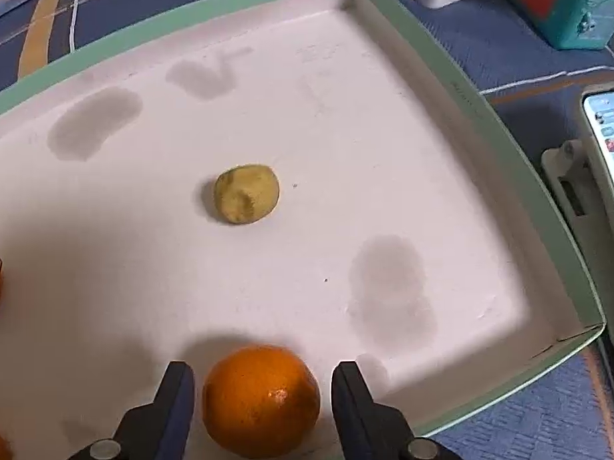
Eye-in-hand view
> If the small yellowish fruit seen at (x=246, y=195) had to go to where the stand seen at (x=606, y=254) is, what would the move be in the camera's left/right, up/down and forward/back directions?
Right: 16.8 cm, down: 2.1 cm and back: 1.0 cm.
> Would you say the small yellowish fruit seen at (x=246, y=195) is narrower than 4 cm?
Yes.
